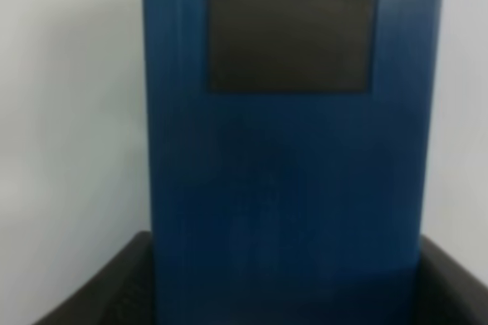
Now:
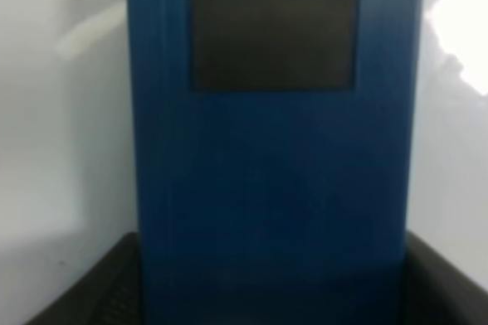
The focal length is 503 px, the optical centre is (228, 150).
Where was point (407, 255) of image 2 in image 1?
on the gripper
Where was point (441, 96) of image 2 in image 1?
out of view
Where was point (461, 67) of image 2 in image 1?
out of view
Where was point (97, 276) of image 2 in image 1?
on the gripper
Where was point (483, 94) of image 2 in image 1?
out of view
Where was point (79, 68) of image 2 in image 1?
out of view
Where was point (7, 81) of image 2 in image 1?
out of view
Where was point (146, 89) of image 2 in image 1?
moved
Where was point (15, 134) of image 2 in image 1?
out of view
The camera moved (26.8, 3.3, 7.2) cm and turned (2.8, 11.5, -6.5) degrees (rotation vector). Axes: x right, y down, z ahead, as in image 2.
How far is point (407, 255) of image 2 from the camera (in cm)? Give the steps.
Same point in image 1: it moves with the camera, so can't triangulate
Estimated depth ≈ 10.3 cm
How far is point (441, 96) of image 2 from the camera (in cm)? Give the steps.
Same point in image 1: out of view, so can't triangulate
Estimated depth ≈ 12.7 cm
